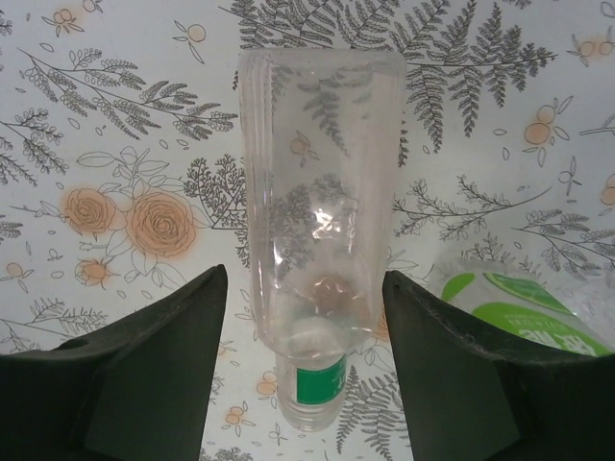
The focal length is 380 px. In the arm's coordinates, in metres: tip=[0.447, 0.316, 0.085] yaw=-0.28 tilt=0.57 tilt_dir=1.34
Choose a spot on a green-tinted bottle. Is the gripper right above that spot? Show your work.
Green-tinted bottle: at (319, 386)
Where the gripper would land: (310, 226)
Offset right in the picture ≈ 0.007 m
Offset up in the picture ≈ -0.076 m
Picture right, in the arm's axes = (cos(yaw), sin(yaw)) = (cos(-0.28), sin(-0.28)) = (0.961, -0.276)
Picture up, in the arm's axes = (-sin(yaw), cos(yaw)) = (0.276, 0.961)
Move = offset right × picture right + offset up × picture up = 0.007 × (0.961, -0.276) + (-0.076) × (0.276, 0.961) = (-0.014, -0.075) m
Goal = tip + move = (0.447, 0.316) + (-0.014, -0.075) = (0.433, 0.241) m
Length of the move = √((-0.014)² + (-0.075)²) = 0.076 m
Lined up (within 0.02 m)? 0.076 ≥ 0.02, so no
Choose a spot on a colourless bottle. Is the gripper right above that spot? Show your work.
Colourless bottle: at (317, 192)
Where the gripper would land: (310, 226)
Offset right in the picture ≈ 0.004 m
Offset up in the picture ≈ 0.020 m
Picture right, in the arm's axes = (cos(yaw), sin(yaw)) = (cos(-0.28), sin(-0.28)) = (0.961, -0.276)
Picture up, in the arm's axes = (-sin(yaw), cos(yaw)) = (0.276, 0.961)
Move = offset right × picture right + offset up × picture up = 0.004 × (0.961, -0.276) + 0.020 × (0.276, 0.961) = (0.009, 0.018) m
Goal = tip + move = (0.447, 0.316) + (0.009, 0.018) = (0.456, 0.334) m
Length of the move = √(0.009² + 0.018²) = 0.02012 m
Lined up (within 0.02 m)? 0.02012 ≥ 0.02, so no
